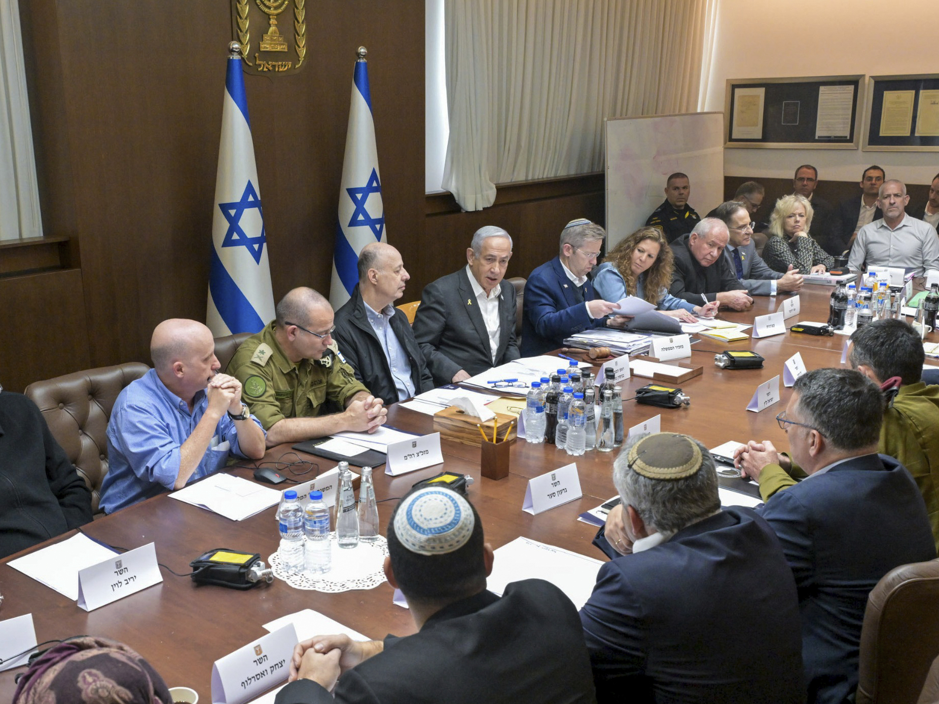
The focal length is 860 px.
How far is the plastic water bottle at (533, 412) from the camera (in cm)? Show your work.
Endpoints: (533, 381), (534, 443)
True span ≈ 20.6 cm
Apparent span = √((534 - 533)² + (443 - 381)²) = 62 px
Distance = focal length · true span / apparent span = 860 · 20.6 / 62 = 285.7 cm
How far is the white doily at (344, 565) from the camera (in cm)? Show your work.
Endpoints: (267, 560), (383, 560)
True span ≈ 26.7 cm
Apparent span = 383 - 267 = 116 px
Distance = focal length · true span / apparent span = 860 · 26.7 / 116 = 197.9 cm
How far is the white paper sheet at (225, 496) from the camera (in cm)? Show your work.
Endpoints: (169, 496), (282, 493)
True span ≈ 31.2 cm
Apparent span = √((282 - 169)² + (496 - 493)²) = 113 px
Distance = focal length · true span / apparent span = 860 · 31.2 / 113 = 237.5 cm
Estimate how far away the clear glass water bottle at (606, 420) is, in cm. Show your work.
Endpoints: (605, 389), (605, 451)
True span ≈ 20.8 cm
Apparent span = 451 - 389 = 62 px
Distance = focal length · true span / apparent span = 860 · 20.8 / 62 = 288.5 cm
